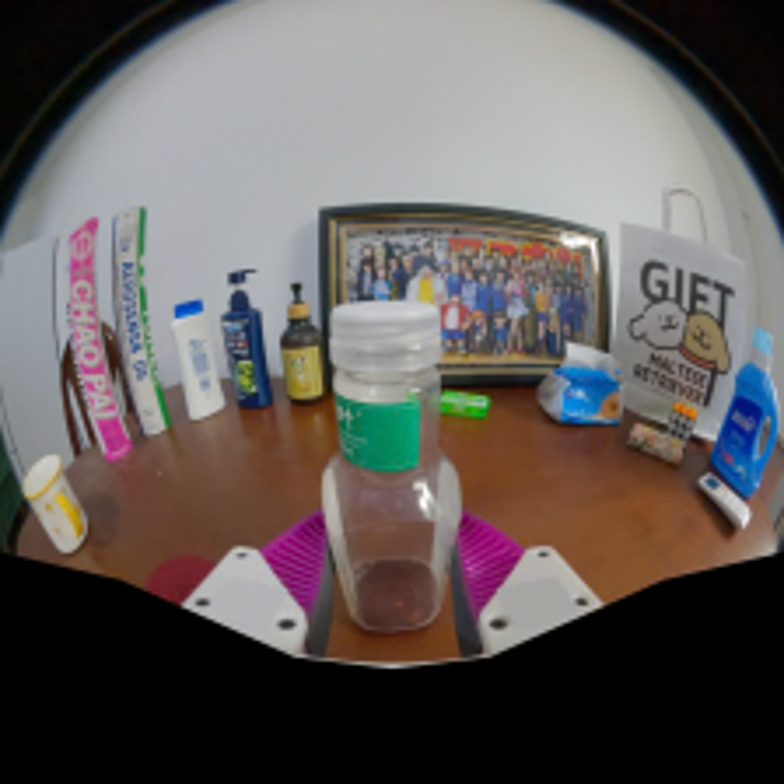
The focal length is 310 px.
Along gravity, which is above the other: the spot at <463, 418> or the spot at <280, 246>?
the spot at <280, 246>
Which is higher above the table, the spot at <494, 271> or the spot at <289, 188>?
the spot at <289, 188>
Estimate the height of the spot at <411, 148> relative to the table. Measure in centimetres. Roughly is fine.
49 centimetres
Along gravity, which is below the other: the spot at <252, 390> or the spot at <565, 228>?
the spot at <252, 390>
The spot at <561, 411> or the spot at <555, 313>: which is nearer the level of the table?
the spot at <561, 411>
